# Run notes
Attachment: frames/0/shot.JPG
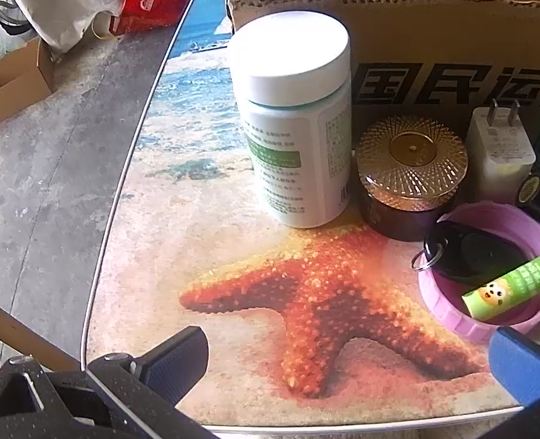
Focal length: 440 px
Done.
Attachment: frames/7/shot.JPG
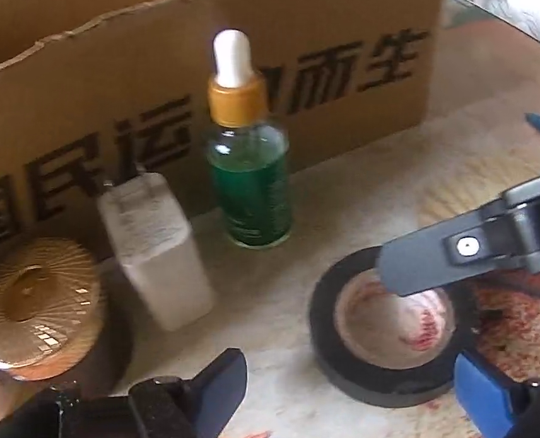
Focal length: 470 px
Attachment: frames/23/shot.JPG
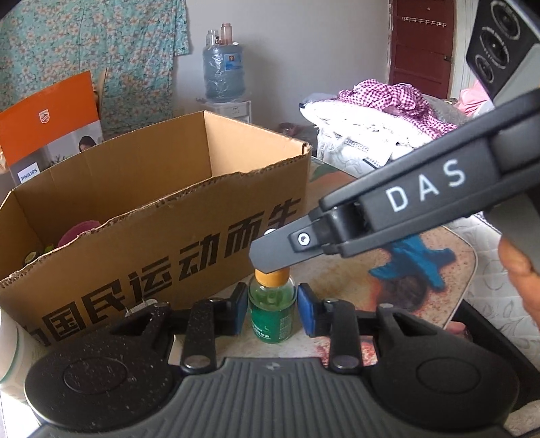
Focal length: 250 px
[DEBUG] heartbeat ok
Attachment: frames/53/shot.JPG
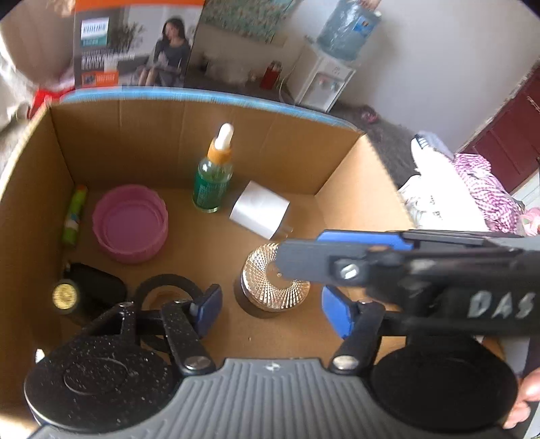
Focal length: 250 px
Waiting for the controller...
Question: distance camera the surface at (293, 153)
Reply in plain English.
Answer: It's 26.9 cm away.

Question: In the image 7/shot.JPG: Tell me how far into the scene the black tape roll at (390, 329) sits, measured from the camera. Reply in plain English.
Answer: I'd estimate 18.6 cm.

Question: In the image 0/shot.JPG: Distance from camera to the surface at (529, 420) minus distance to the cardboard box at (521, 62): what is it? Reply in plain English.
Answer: -13.7 cm.

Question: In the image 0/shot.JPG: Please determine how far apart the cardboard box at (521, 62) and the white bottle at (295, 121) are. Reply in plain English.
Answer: It's about 13.3 cm.

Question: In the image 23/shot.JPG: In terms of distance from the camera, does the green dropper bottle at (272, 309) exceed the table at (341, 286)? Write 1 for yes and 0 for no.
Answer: 0

